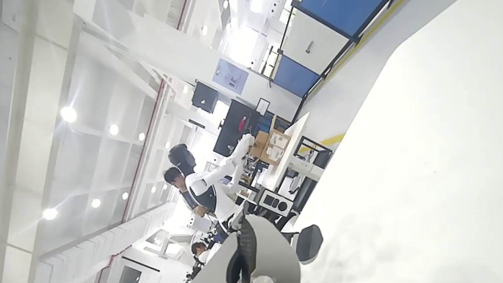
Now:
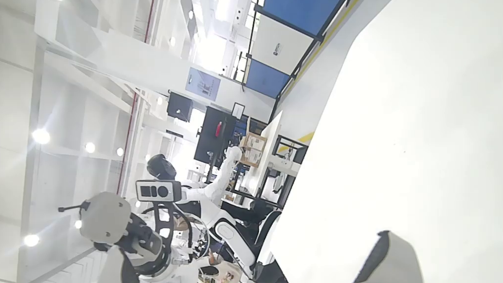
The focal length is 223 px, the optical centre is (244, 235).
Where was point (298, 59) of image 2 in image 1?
[330, 59]
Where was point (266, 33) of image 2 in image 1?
[300, 30]
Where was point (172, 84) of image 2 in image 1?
[199, 74]
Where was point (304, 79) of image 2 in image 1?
[334, 80]
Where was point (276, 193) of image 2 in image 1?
[292, 193]
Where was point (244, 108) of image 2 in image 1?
[269, 104]
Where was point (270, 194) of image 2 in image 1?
[286, 194]
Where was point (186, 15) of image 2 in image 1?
[221, 4]
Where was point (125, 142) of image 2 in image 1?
[147, 127]
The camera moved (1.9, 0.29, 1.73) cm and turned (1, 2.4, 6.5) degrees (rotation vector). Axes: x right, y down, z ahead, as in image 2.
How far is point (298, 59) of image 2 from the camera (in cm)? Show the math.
In image 1: (330, 59)
Lens distortion: small
Corrected for the turn = (330, 59) rotated by (-1, -2.4, -6.5) degrees = (299, 60)
Parallax in x = 299 - 298 = 1 px, too small to triangulate
Depth ≈ 374.2 cm
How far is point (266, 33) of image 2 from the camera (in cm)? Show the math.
In image 1: (300, 30)
Lens distortion: small
Corrected for the turn = (300, 30) rotated by (-1, -2.4, -6.5) degrees = (267, 34)
Parallax in x = 267 - 266 = 1 px, too small to triangulate
Depth ≈ 340.6 cm
